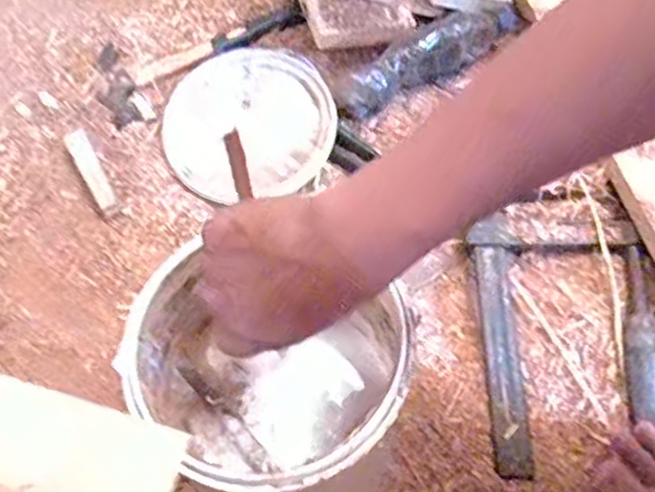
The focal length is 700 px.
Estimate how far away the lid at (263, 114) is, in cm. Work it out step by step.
Endpoints: (160, 128), (337, 128)
Physical size ≈ 18.3 cm
Size in the image = 337 - 160 = 177 px
Distance = focal length · physical size / size in the image = 700 · 18.3 / 177 = 72.4 cm
